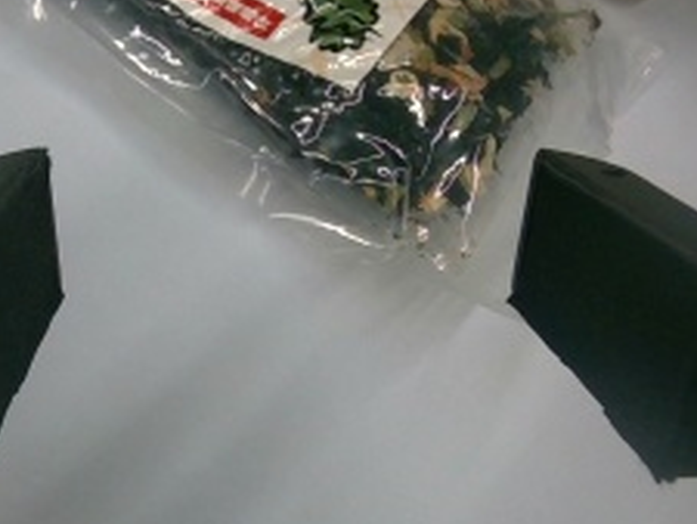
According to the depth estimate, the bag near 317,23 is 0.222 meters from the camera.
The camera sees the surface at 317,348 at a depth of 0.195 meters.
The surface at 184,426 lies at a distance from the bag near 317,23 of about 0.136 meters.
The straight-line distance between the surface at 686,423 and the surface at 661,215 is 0.025 meters.
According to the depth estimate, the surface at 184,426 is 0.172 meters from the camera.
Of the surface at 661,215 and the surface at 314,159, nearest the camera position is the surface at 661,215.
